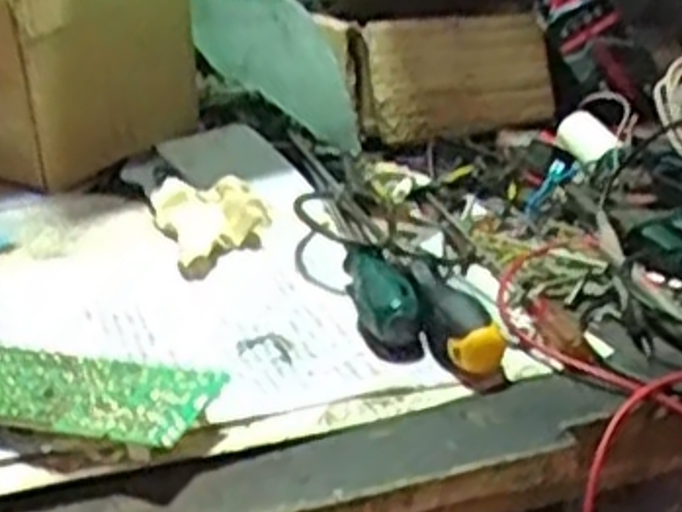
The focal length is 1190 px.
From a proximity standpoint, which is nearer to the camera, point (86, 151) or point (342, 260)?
point (342, 260)

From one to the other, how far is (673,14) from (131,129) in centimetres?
42.2

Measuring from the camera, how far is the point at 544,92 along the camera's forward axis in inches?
32.99

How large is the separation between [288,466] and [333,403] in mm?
54

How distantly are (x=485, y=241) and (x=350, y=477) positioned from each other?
9.63 inches

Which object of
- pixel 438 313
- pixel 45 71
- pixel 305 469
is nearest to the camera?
pixel 305 469

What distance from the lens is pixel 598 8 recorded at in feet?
2.55

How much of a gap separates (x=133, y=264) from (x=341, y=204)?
13.2 centimetres

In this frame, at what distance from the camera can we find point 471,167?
0.78 metres

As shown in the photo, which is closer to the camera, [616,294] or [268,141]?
[616,294]

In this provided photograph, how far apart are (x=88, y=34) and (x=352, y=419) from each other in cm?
33.3

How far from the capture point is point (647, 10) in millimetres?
917

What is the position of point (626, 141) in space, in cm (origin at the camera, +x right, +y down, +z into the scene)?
(19.8, -7.9, 81.6)

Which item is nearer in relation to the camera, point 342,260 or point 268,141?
point 342,260

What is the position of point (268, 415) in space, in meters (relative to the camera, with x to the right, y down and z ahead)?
(-0.032, 0.071, 0.534)

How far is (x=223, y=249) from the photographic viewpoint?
68.5 cm

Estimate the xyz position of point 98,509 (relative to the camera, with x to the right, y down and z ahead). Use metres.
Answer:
(-0.095, 0.099, 0.468)

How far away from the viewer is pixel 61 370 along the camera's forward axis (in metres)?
0.53

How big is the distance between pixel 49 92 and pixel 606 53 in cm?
37.2

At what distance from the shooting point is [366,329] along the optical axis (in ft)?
1.95

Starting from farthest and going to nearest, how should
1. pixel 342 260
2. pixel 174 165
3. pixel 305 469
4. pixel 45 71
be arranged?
1. pixel 174 165
2. pixel 45 71
3. pixel 342 260
4. pixel 305 469

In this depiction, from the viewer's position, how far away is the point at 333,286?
650mm

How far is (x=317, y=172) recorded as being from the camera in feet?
2.59
